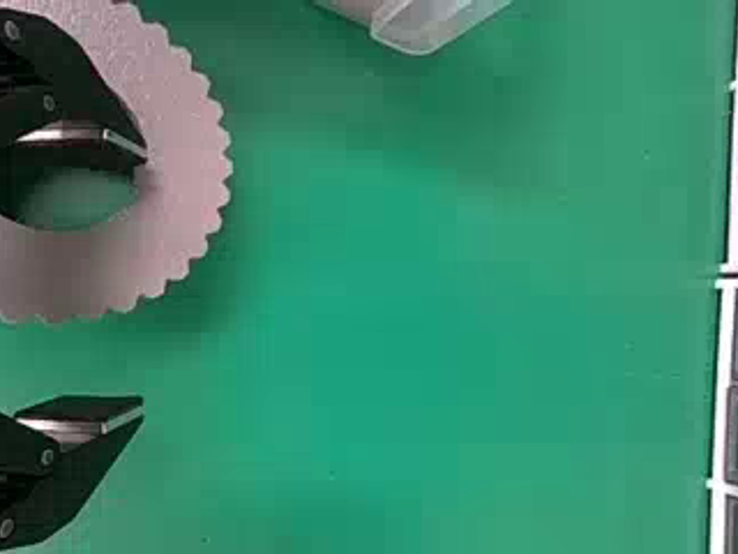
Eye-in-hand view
what depth is the surface at (586,345) at
A) 20.3 centimetres B) 12.4 centimetres C) 33.1 centimetres
Answer: C
Report the depth difference of the surface at (621,257) with respect to the surface at (199,395).
A) 23.6 centimetres B) 8.9 centimetres C) 14.5 centimetres
Answer: C
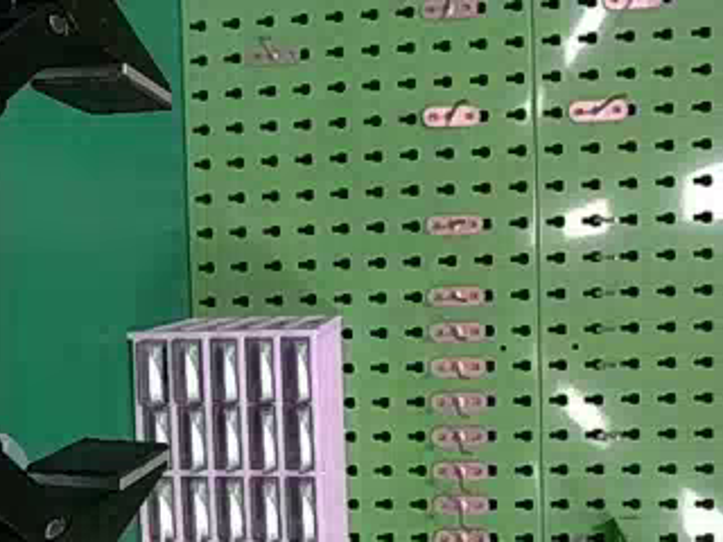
what depth is the surface at (86,170) at
A) 53.0 centimetres B) 27.7 centimetres C) 7.6 centimetres D) 14.5 centimetres
Answer: A
Report the depth difference of the surface at (213,141) with respect to the surface at (102,360).
A) 9.5 centimetres B) 17.9 centimetres
Answer: B
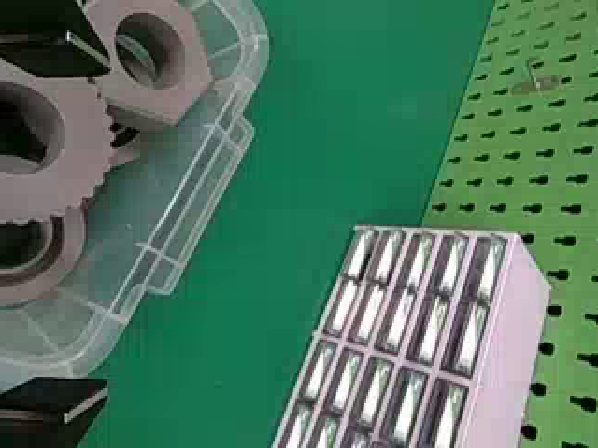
what depth is the surface at (490,66) at
A) 159.3 centimetres B) 78.5 centimetres
Answer: B
Report the depth difference of the surface at (432,103) with respect to the surface at (40,124).
A) 20.9 centimetres B) 97.9 centimetres C) 9.6 centimetres D) 45.2 centimetres
Answer: D
